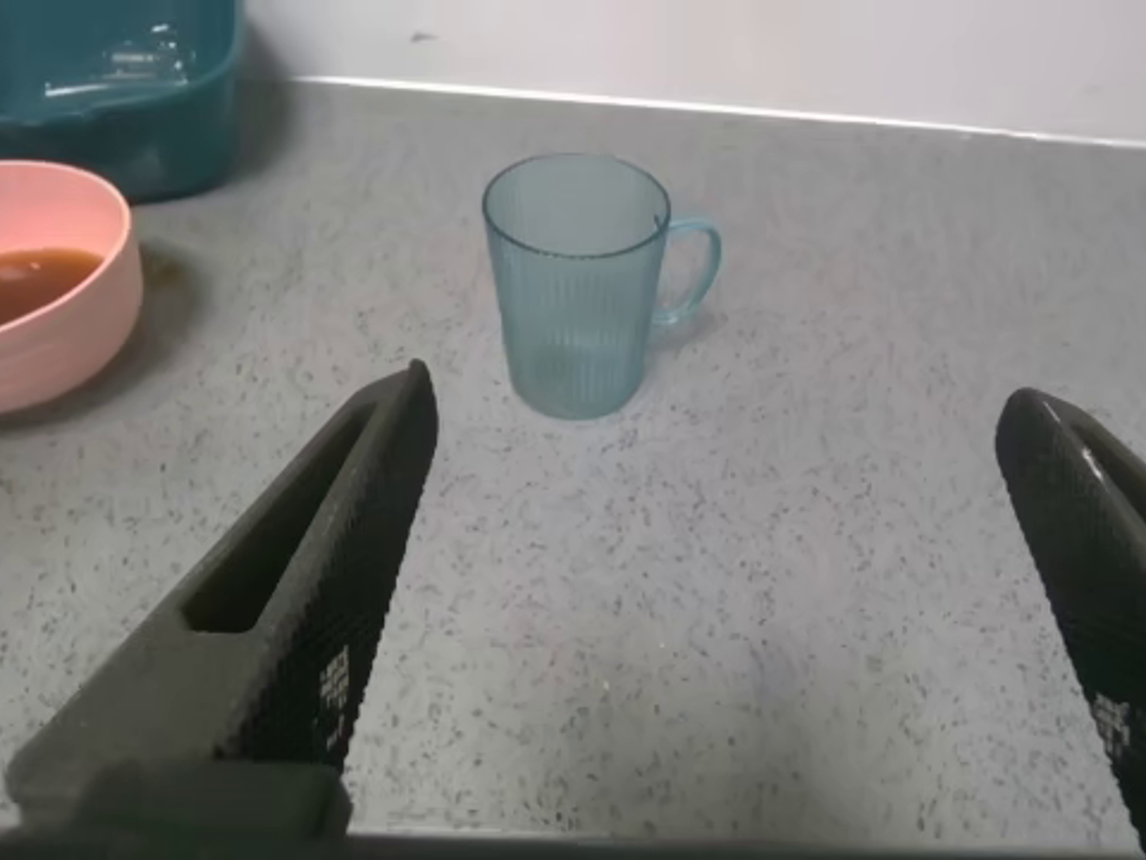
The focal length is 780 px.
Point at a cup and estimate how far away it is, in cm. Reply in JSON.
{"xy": [583, 283], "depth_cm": 33.1}
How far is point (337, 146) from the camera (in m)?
0.565
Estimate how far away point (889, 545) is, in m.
0.369
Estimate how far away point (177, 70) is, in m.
0.567
